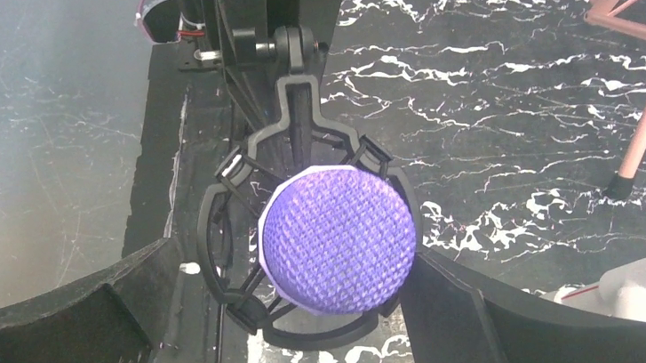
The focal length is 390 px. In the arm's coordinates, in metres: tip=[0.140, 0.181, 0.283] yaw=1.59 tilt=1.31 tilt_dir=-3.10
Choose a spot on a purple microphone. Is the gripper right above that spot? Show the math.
Purple microphone: at (335, 221)
Going straight down, the gripper lands at: (285, 246)
Error right in the picture: about 0.018 m
Error up in the picture: about -0.008 m, ignoring height (the point only appears above the landing spot because of the viewpoint)
Picture right, in the arm's axes = (cos(yaw), sin(yaw)) = (cos(1.59), sin(1.59)) = (-0.019, 1.000)
Picture up, in the arm's axes = (-sin(yaw), cos(yaw)) = (-1.000, -0.019)
Move = error right * picture right + error up * picture up = 0.018 * (-0.019, 1.000) + (-0.008) * (-1.000, -0.019) = (0.008, 0.018) m
New position = tip + move = (0.140, 0.181) + (0.008, 0.018) = (0.148, 0.199) m
Distance to move = sqrt(0.008^2 + 0.018^2) = 0.01970 m
Lined up (within 0.02 m)? 0.01970 < 0.02, so yes
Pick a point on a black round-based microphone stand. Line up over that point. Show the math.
Black round-based microphone stand: at (254, 315)
Going straight down, the gripper lands at: (285, 246)
Error right in the picture: about -0.014 m
Error up in the picture: about -0.023 m
Picture right, in the arm's axes = (cos(yaw), sin(yaw)) = (cos(1.59), sin(1.59)) = (-0.019, 1.000)
Picture up, in the arm's axes = (-sin(yaw), cos(yaw)) = (-1.000, -0.019)
Move = error right * picture right + error up * picture up = -0.014 * (-0.019, 1.000) + (-0.023) * (-1.000, -0.019) = (0.023, -0.014) m
New position = tip + move = (0.140, 0.181) + (0.023, -0.014) = (0.163, 0.167) m
Distance to move = sqrt(0.023^2 + (-0.014)^2) = 0.027 m
Lined up to begin with (within 0.02 m)? 0.027 >= 0.02, so no
